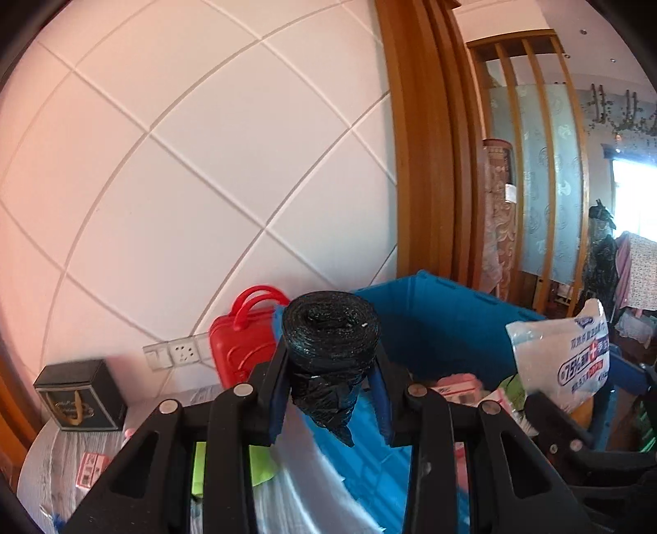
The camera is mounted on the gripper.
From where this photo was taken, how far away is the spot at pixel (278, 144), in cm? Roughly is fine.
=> Approx. 61 centimeters.
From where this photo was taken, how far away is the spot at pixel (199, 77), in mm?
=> Approx. 439 millimeters.
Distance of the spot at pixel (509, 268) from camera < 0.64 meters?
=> No.
